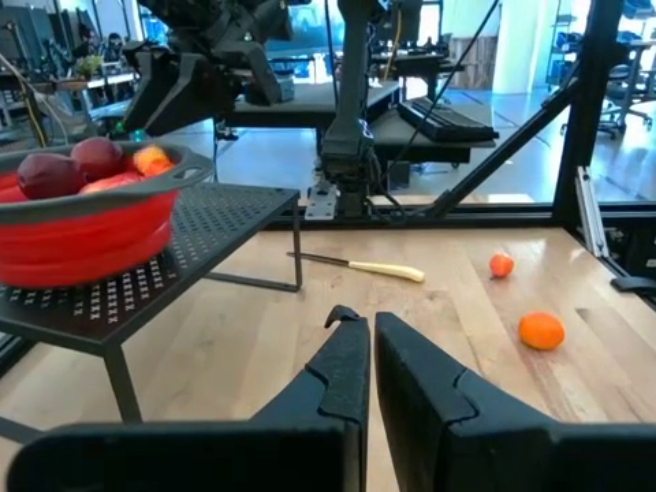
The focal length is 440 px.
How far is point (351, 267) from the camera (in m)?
0.639
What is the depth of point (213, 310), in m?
0.551
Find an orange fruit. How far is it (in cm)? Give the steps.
Pixel: (543, 334)
Edges: (541, 312), (541, 349)
Span in the image = 349 - 312 = 37 px
Physical span ≈ 3.8 cm
Depth = focal length × physical span / span in the image = 440 × 3.8 / 37 = 45.2 cm
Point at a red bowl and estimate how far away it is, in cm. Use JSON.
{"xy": [56, 241], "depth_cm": 28.9}
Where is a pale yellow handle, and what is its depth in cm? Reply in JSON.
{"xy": [397, 271], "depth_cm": 60.5}
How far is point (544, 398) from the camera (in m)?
0.399
